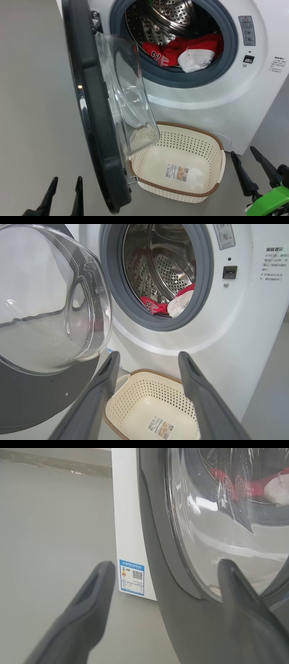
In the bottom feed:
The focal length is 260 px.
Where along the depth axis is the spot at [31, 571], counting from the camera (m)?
0.807 metres
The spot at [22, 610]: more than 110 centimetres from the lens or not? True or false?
False
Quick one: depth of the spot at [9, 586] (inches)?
30.0 inches
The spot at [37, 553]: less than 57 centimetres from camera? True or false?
False
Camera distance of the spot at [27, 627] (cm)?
65.5 centimetres
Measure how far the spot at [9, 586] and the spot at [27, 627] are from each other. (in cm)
17.0 centimetres
